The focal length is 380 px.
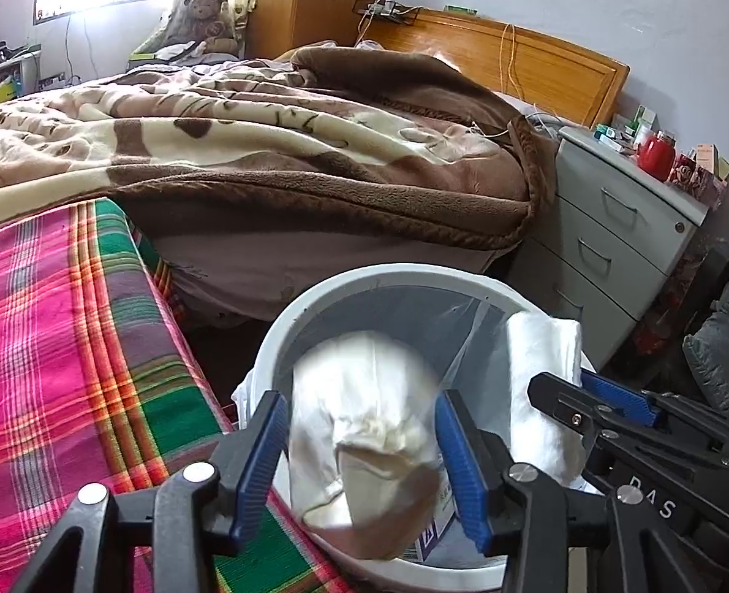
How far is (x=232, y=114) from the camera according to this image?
627mm

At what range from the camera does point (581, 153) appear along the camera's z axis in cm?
71.5

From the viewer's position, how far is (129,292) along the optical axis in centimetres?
23.4

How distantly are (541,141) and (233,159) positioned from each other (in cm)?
66.7

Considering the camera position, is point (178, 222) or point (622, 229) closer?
point (178, 222)

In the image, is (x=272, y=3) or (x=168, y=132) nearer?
(x=168, y=132)

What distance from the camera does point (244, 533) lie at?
0.064 meters

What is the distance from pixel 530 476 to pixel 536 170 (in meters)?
0.755

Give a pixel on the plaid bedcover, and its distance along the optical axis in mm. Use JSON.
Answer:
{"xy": [59, 371], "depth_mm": 173}

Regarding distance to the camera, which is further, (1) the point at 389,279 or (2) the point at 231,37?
(2) the point at 231,37

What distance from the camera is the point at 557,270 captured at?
2.858 ft

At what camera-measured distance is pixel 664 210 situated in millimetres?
592

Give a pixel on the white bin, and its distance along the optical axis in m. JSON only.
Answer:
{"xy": [304, 310], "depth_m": 0.247}

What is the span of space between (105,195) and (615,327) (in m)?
1.023

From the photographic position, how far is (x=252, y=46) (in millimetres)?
1987

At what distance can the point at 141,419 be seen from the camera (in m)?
0.168

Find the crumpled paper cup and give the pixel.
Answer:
[365, 433]

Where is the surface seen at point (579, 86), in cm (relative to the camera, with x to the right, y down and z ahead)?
(69.8, -68.3, 94.3)

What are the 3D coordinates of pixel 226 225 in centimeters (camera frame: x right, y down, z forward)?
(-17.1, -8.9, 44.3)

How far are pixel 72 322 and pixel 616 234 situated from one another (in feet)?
3.071
